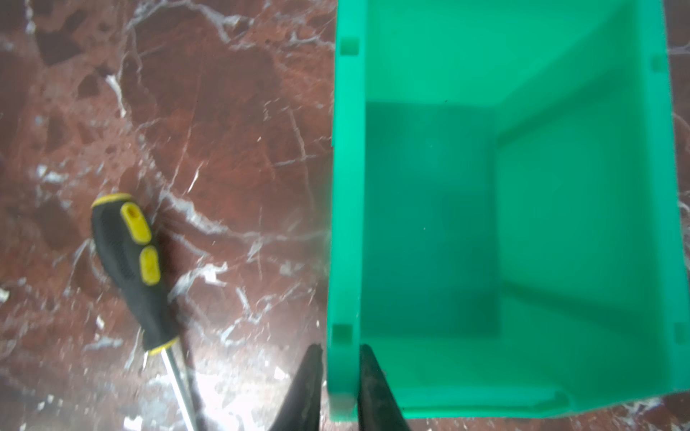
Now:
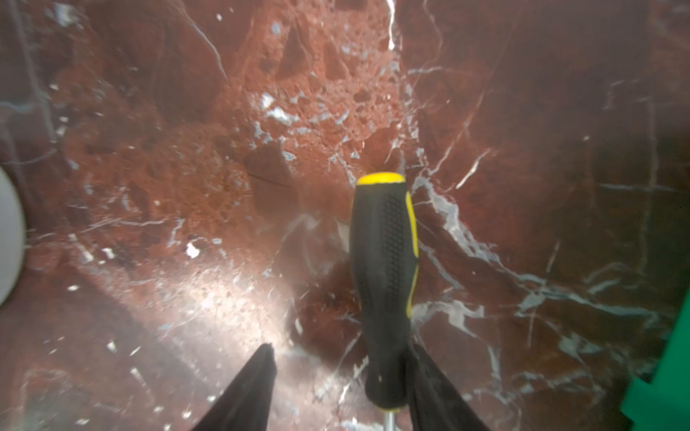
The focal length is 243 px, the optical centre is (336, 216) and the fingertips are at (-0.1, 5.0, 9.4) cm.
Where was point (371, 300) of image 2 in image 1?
[116, 281]
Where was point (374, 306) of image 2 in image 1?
[118, 283]
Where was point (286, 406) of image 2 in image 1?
[104, 386]
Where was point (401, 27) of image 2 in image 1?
[127, 99]
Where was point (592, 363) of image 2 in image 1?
[302, 275]
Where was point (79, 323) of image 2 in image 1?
out of view
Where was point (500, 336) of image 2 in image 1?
[242, 278]
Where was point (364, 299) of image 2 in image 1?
[113, 281]
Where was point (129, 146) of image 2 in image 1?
out of view
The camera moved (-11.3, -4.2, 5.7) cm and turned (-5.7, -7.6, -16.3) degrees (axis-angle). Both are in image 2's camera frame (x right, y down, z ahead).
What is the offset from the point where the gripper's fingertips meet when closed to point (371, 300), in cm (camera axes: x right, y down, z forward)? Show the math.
In image 1: (116, 281)
Lens distortion: small
Corrected for the turn = (116, 281) rotated by (5.7, 7.6, 16.3) degrees = (165, 198)
Parallax in x = 165 − 371 = -206 px
Pixels from centre = 165 − 336 = -171 px
Depth = (focal length × move right − pixels from centre × move ahead) / parallax = (243 × (-11.3) − (-171) × 5.7) / (-206) = (-2745.9 − (-974.7)) / (-206) = -1771.2 / (-206) = 8.6 cm
Right of the camera ≈ 1.2 cm
Down from the camera ≈ 2.8 cm
Offset = (right, down, depth) − fingertips = (1.2, 2.8, 8.6) − (-0.1, 5.0, 9.4) = (1.3, -2.2, -0.8) cm
Between the fingers? no
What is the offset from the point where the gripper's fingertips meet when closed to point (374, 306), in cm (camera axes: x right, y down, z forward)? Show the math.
In image 1: (118, 283)
Lens distortion: small
Corrected for the turn = (118, 283) rotated by (5.7, 7.6, 16.3) degrees = (166, 200)
Parallax in x = 166 − 374 = -208 px
Pixels from centre = 166 − 336 = -170 px
Depth = (focal length × move right − pixels from centre × move ahead) / parallax = (243 × (-11.3) − (-170) × 5.7) / (-208) = (-2745.9 − (-969)) / (-208) = -1776.9 / (-208) = 8.5 cm
Right of the camera ≈ 1.3 cm
Down from the camera ≈ 3.0 cm
Offset = (right, down, depth) − fingertips = (1.3, 3.0, 8.5) − (-0.1, 5.0, 9.4) = (1.4, -2.0, -0.9) cm
Between the fingers? no
